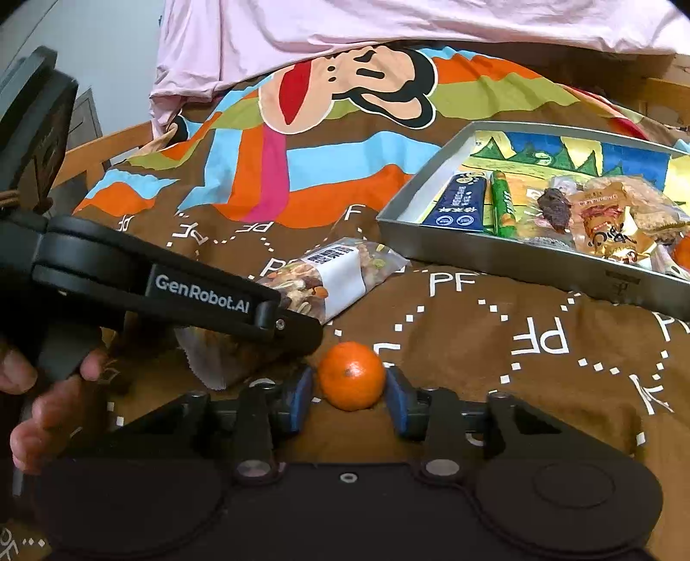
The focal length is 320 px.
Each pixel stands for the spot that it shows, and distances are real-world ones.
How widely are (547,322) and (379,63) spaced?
49.7 centimetres

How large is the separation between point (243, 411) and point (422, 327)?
0.116 metres

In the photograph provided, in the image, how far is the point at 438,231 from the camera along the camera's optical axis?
209 mm

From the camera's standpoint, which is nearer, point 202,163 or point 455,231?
point 455,231

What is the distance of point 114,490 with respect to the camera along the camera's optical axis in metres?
0.039

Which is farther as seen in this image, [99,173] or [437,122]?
[99,173]

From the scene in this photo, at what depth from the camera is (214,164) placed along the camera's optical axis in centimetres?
37.5

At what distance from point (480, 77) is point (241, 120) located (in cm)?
36.8

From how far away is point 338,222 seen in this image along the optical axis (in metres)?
0.278

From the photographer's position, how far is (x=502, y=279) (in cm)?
19.0

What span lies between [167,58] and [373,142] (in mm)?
677

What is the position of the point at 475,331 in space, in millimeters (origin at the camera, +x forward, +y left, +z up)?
(160, -67, -18)

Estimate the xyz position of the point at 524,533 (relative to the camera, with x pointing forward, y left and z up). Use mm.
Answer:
(34, -27, -37)

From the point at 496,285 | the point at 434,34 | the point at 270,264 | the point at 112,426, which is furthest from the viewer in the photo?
the point at 434,34

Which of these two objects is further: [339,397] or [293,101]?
[293,101]

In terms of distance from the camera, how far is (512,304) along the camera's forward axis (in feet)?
0.555

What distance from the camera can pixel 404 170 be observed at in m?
0.329

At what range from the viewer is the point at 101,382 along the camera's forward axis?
0.413ft

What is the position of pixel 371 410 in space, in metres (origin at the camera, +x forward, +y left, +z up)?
(0.123, -0.009, -0.045)

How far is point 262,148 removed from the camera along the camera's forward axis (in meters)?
0.389

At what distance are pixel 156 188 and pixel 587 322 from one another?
0.485m

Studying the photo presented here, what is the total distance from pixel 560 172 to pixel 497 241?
0.196m

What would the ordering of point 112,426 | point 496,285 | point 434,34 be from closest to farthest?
point 112,426 < point 496,285 < point 434,34
